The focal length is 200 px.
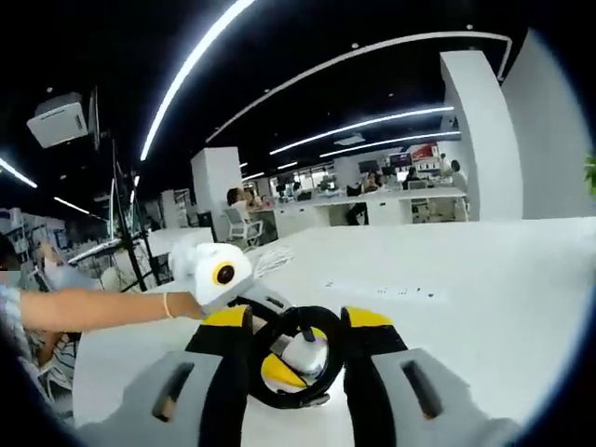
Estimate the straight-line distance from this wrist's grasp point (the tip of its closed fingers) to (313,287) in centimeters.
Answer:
32.0

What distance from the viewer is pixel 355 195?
3.032 m

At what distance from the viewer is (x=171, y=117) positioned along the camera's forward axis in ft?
9.103

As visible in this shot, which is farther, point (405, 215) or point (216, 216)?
point (216, 216)

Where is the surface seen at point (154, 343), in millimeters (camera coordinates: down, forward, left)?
(233, 253, 275)

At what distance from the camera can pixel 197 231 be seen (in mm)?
2053

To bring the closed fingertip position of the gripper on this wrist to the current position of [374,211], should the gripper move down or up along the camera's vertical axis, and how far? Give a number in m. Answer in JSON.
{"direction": "up", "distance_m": 0.188}

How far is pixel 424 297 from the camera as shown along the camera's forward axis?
0.938ft

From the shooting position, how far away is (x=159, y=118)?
2.302 meters

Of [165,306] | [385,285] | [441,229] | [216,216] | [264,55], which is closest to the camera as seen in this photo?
[165,306]

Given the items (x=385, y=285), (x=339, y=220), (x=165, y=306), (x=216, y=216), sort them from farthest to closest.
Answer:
(x=216, y=216), (x=339, y=220), (x=385, y=285), (x=165, y=306)

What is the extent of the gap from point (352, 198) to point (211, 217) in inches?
129.59

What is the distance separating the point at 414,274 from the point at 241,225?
3.017 m

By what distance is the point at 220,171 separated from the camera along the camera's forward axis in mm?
4443

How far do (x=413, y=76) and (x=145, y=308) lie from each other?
3.834m

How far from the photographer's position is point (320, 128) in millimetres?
4551

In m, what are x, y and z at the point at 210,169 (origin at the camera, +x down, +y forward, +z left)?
(-1.281, 4.309, 2.040)

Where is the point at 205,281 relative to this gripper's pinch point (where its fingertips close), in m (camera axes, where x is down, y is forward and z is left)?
(0.005, 0.053, 0.104)

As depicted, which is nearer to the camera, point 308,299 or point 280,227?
point 308,299

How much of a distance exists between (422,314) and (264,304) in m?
0.249

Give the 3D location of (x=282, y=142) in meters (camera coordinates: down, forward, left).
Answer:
(-2.118, 4.891, 0.348)

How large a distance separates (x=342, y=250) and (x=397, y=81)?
11.206ft

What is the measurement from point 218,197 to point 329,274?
4.406 m

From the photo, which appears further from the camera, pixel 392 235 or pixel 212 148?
pixel 212 148

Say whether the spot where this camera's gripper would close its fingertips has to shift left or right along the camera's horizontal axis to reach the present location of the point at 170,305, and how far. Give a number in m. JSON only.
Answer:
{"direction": "left", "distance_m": 0.183}

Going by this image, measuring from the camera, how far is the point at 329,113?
12.472 ft

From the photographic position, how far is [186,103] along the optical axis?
8.306 feet
